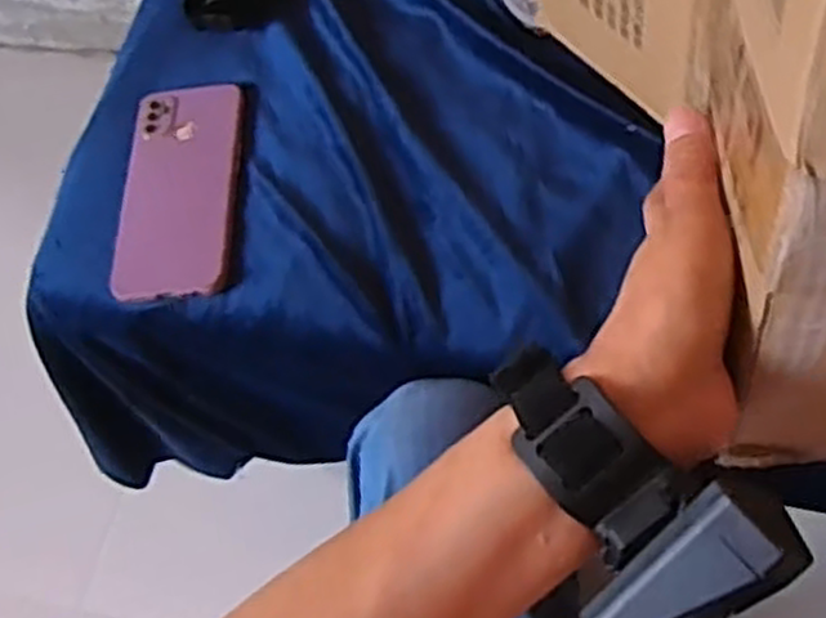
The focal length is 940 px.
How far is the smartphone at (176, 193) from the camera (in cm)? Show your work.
Opposite edges: (188, 87), (167, 298)
Real size parallel to the image plane ~ 14.3 cm
Size in the image = sqrt((188 - 167)**2 + (298 - 87)**2) = 212 px
Depth = focal length * real size / size in the image = 940 * 14.3 / 212 = 63.4 cm
